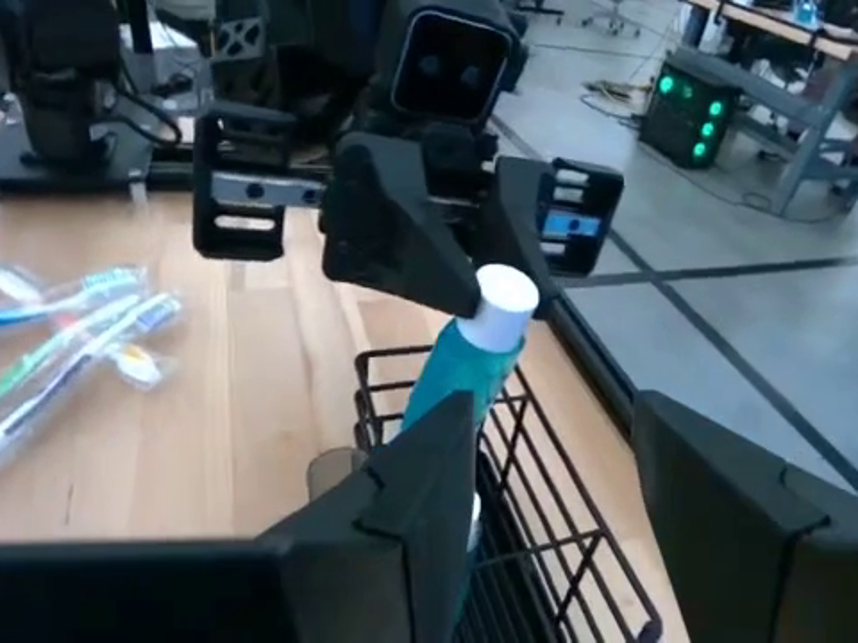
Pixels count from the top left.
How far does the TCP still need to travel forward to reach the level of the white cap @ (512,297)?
Still 79 millimetres.
